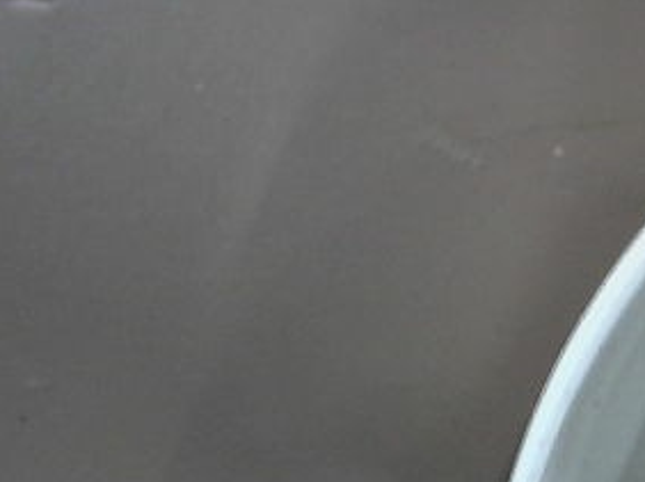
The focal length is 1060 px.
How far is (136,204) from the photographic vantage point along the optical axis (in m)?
0.167

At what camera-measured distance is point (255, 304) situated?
17.2cm

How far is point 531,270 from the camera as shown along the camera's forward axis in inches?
6.88

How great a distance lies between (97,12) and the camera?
0.522 feet

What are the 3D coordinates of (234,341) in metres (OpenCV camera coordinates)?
(-0.014, 0.016, 0.173)

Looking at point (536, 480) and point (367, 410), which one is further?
point (367, 410)

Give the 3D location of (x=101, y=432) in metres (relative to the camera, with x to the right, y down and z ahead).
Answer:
(-0.036, 0.031, 0.175)

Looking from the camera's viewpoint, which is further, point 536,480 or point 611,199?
point 611,199

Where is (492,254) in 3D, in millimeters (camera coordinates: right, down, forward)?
(28, 2, 173)

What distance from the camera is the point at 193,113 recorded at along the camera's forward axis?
16.4 cm

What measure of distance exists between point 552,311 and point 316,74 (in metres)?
0.056

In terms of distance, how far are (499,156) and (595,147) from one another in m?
0.016

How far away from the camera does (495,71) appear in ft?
0.545

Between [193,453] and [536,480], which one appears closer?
[536,480]

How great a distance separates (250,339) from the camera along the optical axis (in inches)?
6.83

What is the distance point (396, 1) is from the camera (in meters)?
0.162

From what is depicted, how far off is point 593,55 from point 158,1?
6.8 cm

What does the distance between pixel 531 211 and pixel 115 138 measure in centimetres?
6.7

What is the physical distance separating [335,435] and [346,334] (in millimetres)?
18

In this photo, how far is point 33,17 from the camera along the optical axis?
15.9 centimetres
